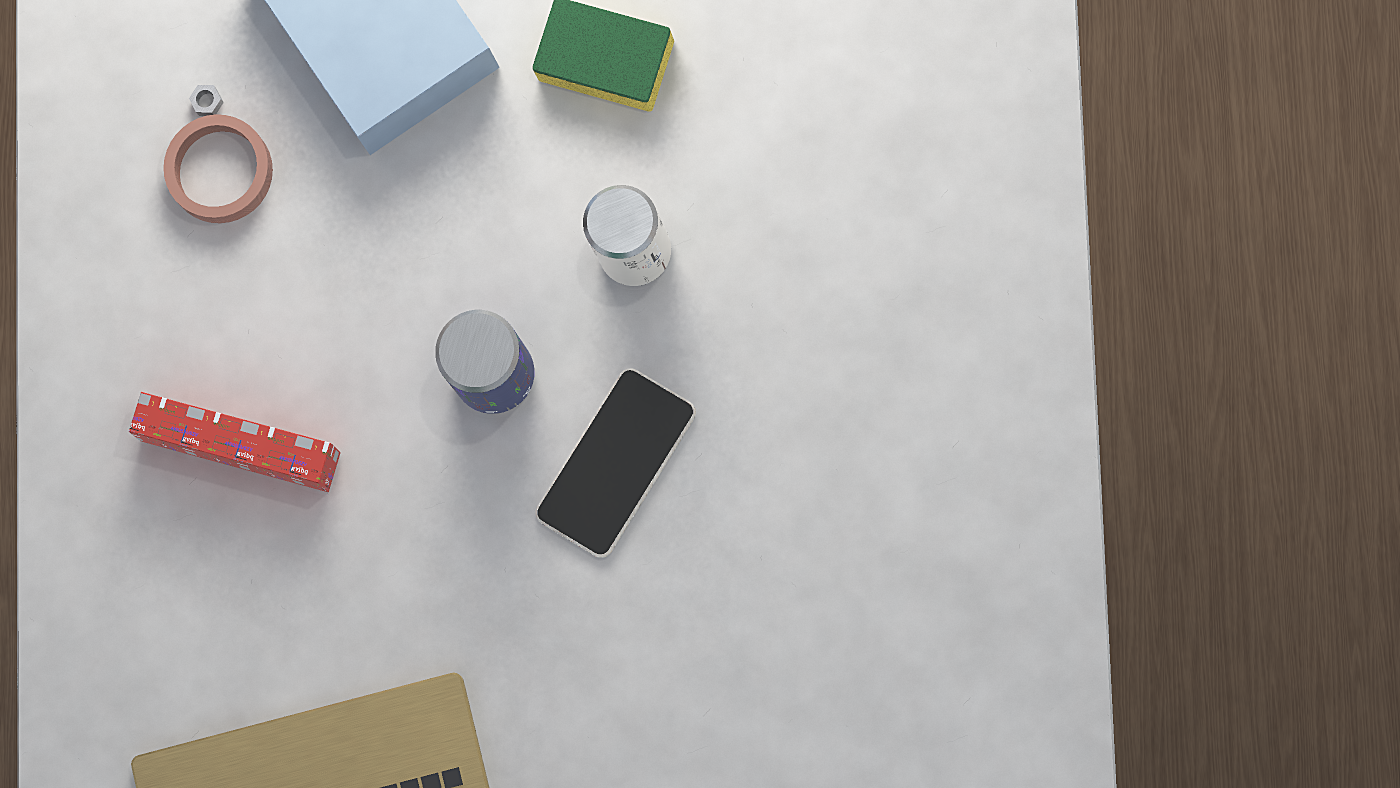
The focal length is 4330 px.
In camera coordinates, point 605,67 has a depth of 389 cm.
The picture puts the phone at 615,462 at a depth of 385 cm.
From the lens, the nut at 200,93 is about 395 cm away.
